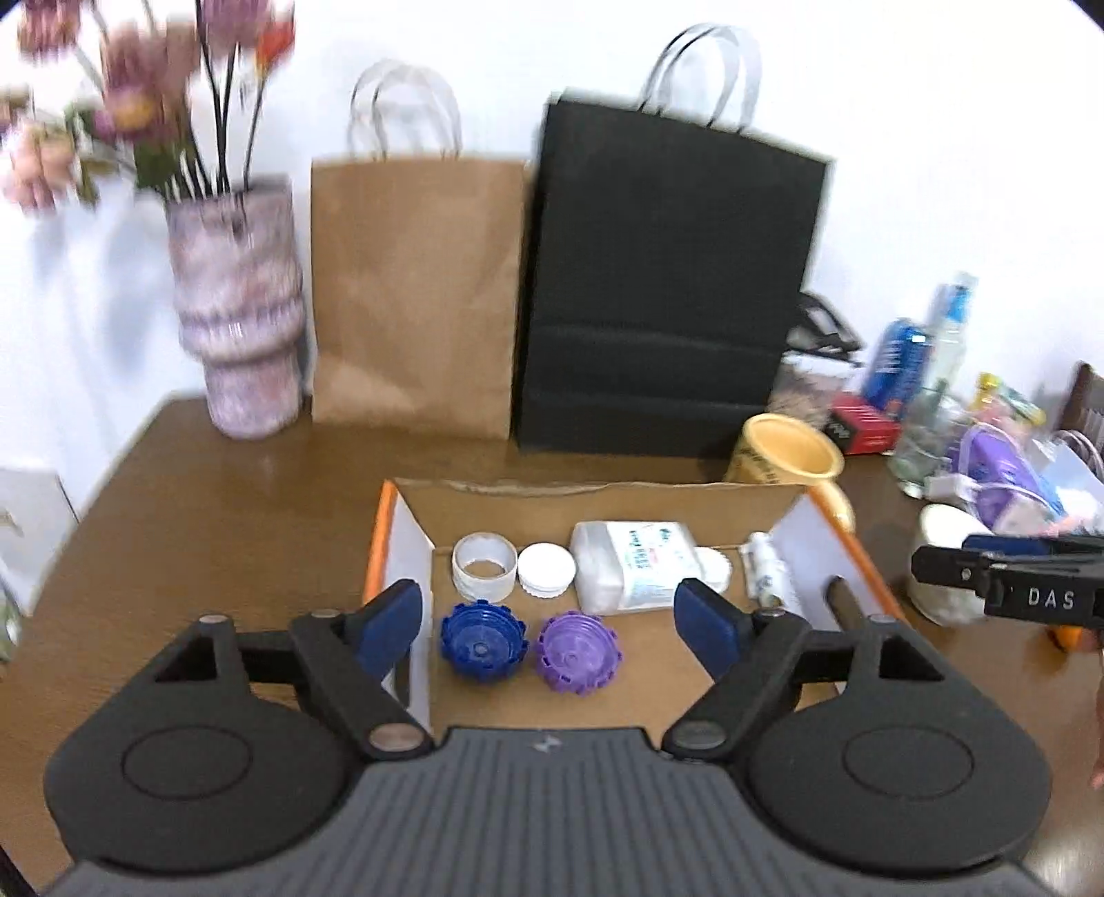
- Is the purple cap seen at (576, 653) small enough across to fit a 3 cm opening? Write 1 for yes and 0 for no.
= 0
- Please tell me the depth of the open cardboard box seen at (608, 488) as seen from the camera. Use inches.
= 14
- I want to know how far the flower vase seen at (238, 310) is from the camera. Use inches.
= 15
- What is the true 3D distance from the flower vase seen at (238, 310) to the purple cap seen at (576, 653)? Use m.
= 0.39
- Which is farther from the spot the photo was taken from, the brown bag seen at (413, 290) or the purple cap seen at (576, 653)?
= brown bag
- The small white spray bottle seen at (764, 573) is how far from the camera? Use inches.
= 15
